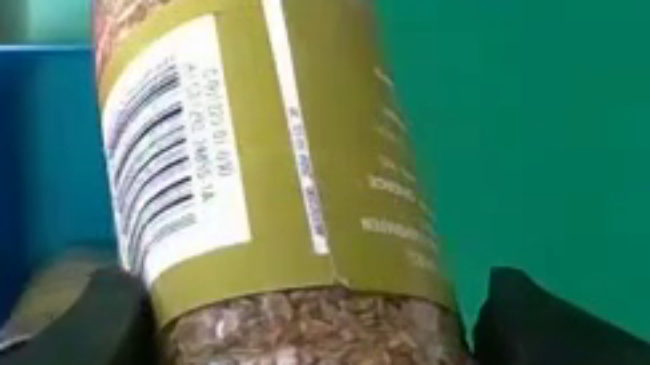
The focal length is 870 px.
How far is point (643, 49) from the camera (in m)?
0.318
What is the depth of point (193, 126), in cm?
10.4
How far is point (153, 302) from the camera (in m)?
0.096
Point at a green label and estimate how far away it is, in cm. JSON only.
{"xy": [267, 201], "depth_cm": 9.5}
